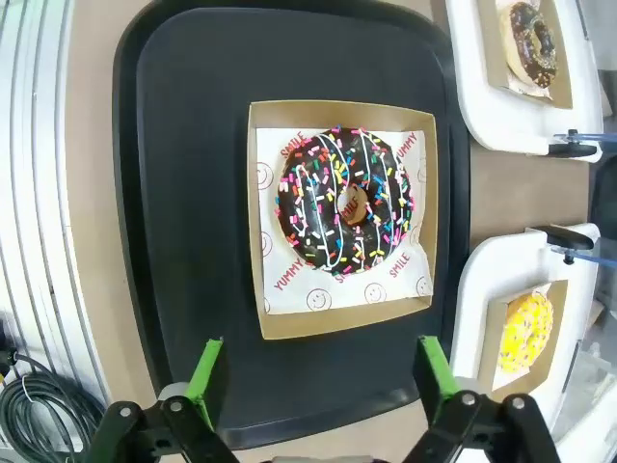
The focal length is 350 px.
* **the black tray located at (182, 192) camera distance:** 7.4 in
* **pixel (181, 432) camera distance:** 3.0 in
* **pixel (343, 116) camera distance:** 7.9 in
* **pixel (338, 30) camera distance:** 7.5 in
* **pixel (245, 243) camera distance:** 8.0 in
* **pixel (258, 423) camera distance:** 8.7 in
